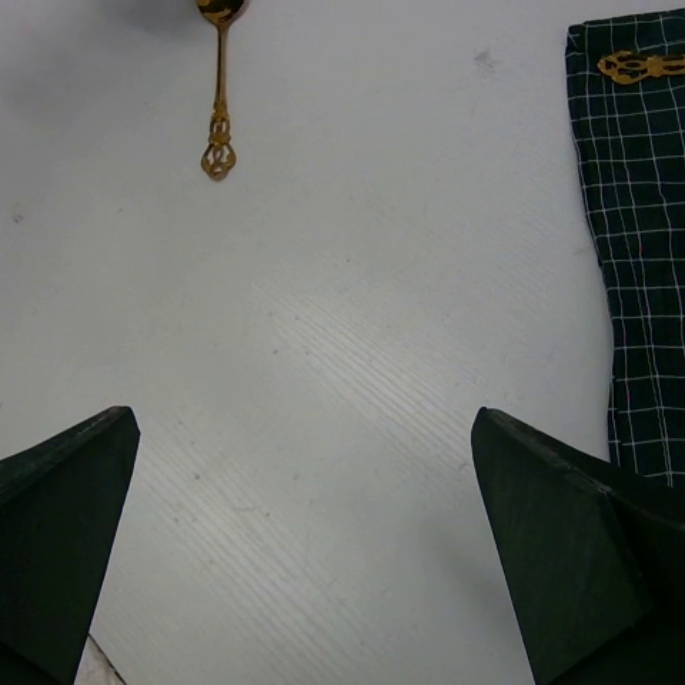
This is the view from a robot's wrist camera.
The spoon at (x=217, y=100) is the target; the vertical direction the cloth at (x=670, y=286) needs to travel in the image is up.
to line up with the gripper, the spoon at (x=217, y=100) should go in the frame to the right.
The gripper lines up with the cloth at (x=670, y=286) by moving to the right.
